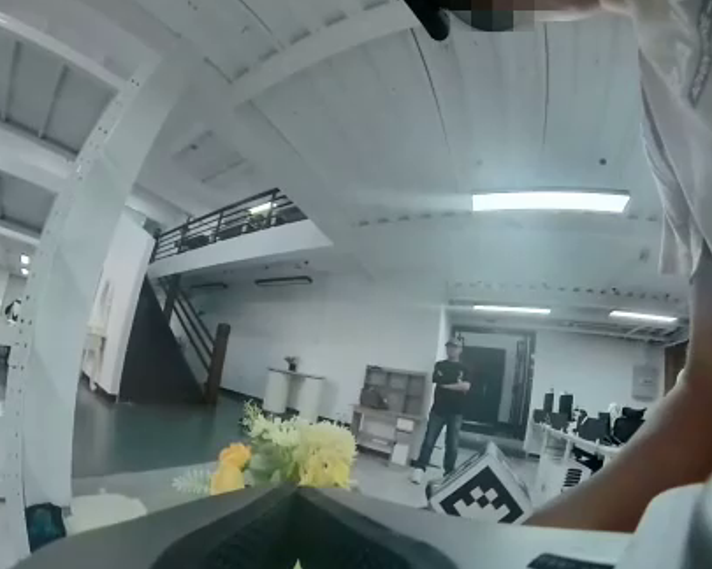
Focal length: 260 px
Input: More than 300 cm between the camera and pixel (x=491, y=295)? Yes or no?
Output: yes
